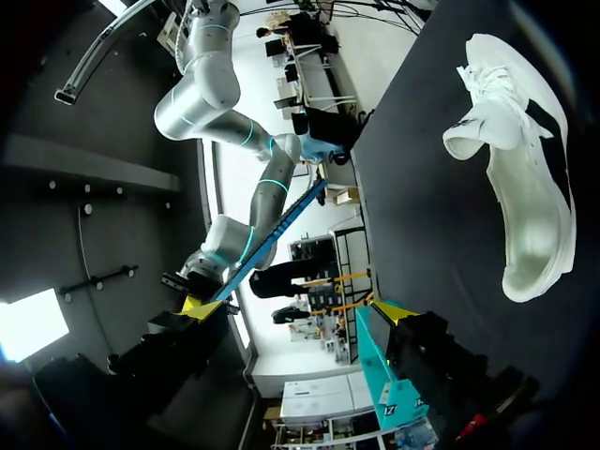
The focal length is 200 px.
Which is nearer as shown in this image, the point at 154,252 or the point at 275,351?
the point at 154,252

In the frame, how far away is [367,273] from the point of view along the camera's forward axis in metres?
2.265

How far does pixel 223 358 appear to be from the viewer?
10.004 ft

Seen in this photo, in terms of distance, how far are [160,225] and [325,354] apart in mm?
3716

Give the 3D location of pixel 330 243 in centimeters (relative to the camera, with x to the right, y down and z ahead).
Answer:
(45.9, 19.1, 280.8)

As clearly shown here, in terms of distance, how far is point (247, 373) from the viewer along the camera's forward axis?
289.6 centimetres

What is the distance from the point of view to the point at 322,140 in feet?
6.376

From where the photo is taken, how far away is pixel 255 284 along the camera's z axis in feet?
7.385

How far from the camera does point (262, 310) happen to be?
11.242ft

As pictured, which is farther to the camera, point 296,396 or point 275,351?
point 275,351

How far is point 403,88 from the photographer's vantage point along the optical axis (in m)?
0.326

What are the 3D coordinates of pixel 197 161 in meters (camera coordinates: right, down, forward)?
(-1.686, -1.139, 2.863)

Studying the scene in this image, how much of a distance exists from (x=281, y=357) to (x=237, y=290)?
5.370 feet

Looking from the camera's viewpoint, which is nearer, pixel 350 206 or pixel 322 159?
pixel 322 159

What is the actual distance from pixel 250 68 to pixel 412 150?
4.394 m

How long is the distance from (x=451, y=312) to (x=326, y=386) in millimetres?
3217

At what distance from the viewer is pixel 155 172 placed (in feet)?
6.923
